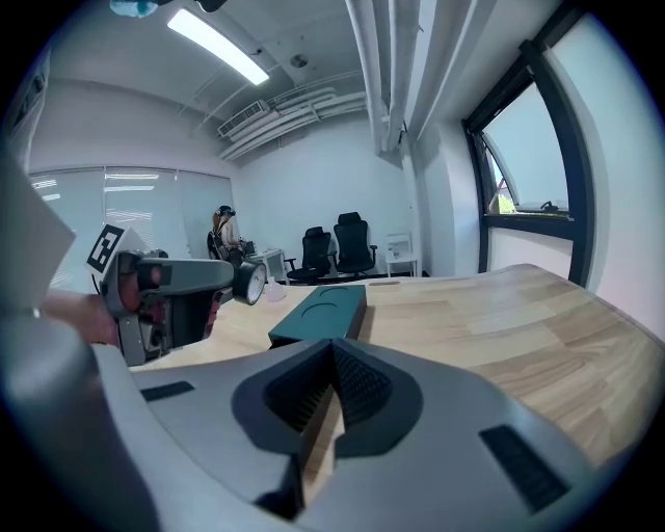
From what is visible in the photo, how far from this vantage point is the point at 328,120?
2132 millimetres

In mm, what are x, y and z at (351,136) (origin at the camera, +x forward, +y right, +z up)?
(2129, 299, 2045)

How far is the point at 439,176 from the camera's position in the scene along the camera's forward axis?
1271mm

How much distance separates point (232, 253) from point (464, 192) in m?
2.977

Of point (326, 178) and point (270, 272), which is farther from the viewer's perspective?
point (270, 272)

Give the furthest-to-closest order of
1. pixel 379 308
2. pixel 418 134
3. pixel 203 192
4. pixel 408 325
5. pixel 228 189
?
pixel 228 189
pixel 203 192
pixel 418 134
pixel 379 308
pixel 408 325

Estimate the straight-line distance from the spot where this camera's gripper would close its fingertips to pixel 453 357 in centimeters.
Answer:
26.5

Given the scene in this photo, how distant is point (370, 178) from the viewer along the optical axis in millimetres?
2235

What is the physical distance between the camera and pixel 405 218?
224.4cm

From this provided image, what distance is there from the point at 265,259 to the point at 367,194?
1.942 m

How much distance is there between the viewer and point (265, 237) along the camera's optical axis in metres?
2.947

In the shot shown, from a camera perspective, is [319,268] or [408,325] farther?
[319,268]

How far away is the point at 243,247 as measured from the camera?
7.925 feet

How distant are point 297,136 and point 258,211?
159.0 centimetres

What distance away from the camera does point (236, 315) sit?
1.728ft

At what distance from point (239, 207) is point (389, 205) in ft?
9.629

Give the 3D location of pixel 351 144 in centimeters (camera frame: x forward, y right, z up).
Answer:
(216.6, 29.7, 189.7)

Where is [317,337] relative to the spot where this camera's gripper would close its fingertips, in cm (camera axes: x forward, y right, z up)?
(14.6, -2.0, -7.3)

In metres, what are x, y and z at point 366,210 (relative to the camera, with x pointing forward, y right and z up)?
(2.372, 0.519, 0.830)

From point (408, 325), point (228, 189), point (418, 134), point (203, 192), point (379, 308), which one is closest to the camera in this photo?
point (408, 325)

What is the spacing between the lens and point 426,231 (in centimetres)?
205.4

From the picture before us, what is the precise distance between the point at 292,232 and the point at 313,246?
0.561 metres

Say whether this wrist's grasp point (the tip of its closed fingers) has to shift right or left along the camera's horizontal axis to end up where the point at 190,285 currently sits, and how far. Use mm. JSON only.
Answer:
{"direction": "left", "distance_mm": 129}

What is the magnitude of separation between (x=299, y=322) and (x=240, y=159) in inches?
151.86

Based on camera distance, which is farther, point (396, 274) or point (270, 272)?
point (270, 272)

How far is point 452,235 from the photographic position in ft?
4.062

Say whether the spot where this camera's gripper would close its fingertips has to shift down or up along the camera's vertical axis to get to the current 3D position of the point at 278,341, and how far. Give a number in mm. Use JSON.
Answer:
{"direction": "down", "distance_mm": 94}
